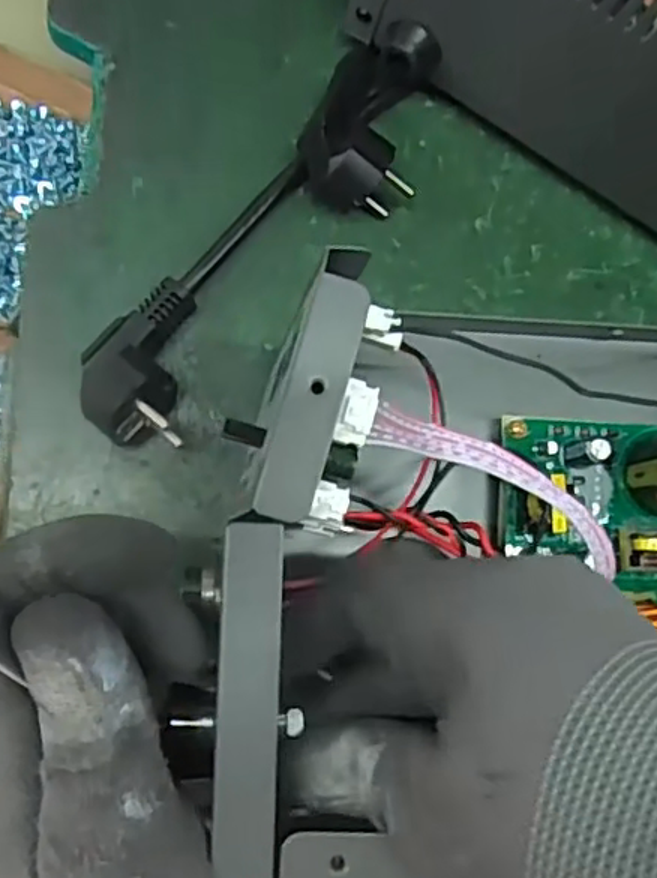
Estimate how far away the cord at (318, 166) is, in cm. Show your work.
Opposite edges: (439, 43), (99, 431)
Actual size ~ 22.3 cm
Size in pixels = sqrt((439 - 99)**2 + (431 - 43)**2) = 516 px
Focal length ~ 840 px
Depth = focal length * actual size / size in pixels = 840 * 22.3 / 516 = 36.3 cm
